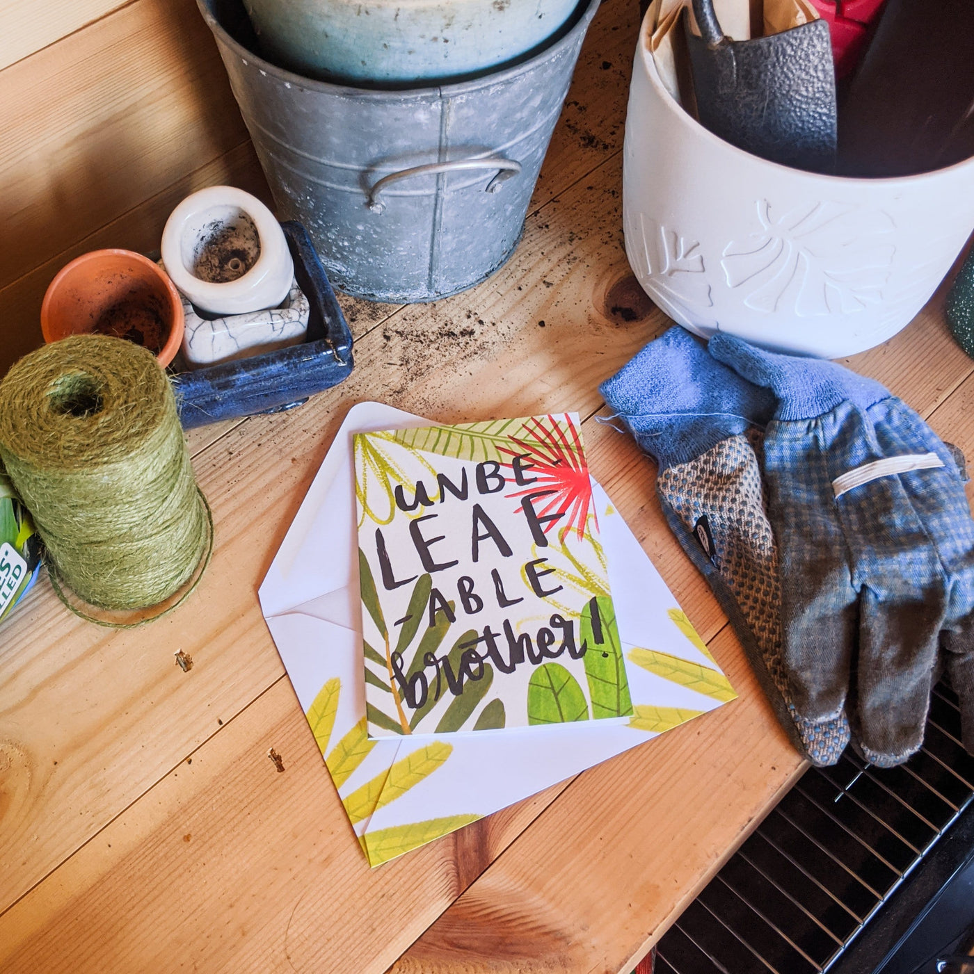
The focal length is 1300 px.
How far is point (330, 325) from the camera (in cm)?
56.9
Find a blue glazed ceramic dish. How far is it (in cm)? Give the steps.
Location: (280, 364)
Edges: (190, 429), (334, 298)
Apparent size = sqrt((334 - 190)**2 + (429 - 298)**2) = 195 px
True size ~ 8.5 cm
Depth = focal length * true size / apparent size = 1300 * 8.5 / 195 = 56.7 cm
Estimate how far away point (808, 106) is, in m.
0.54
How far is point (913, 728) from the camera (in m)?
0.52
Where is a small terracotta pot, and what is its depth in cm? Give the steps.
Location: (115, 302)
Edges: (46, 289), (182, 315)
Apparent size = sqrt((182 - 46)**2 + (315 - 289)**2) = 138 px
True size ~ 5.8 cm
Depth = focal length * true size / apparent size = 1300 * 5.8 / 138 = 54.6 cm
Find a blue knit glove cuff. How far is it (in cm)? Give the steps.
Location: (798, 379)
Edges: (709, 352), (885, 398)
Apparent size = sqrt((885 - 709)**2 + (398 - 352)**2) = 182 px
True size ~ 8.1 cm
Depth = focal length * true size / apparent size = 1300 * 8.1 / 182 = 57.9 cm
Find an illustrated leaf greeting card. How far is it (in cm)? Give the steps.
Location: (483, 580)
Edges: (457, 427), (510, 726)
Apparent size = sqrt((510 - 457)**2 + (726 - 427)**2) = 304 px
True size ~ 13.1 cm
Depth = focal length * true size / apparent size = 1300 * 13.1 / 304 = 56.0 cm
